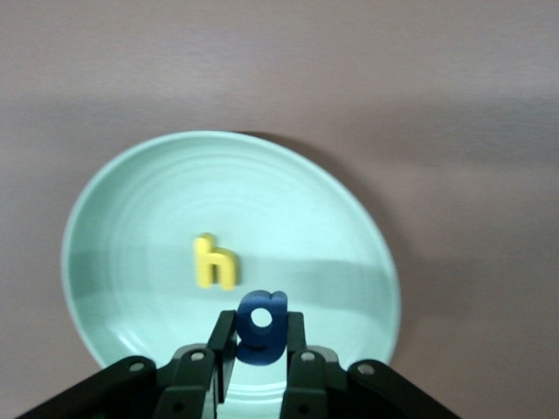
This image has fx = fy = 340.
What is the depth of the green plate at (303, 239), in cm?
19.4
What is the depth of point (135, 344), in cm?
23.5
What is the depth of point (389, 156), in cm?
18.2
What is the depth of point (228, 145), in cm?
17.8
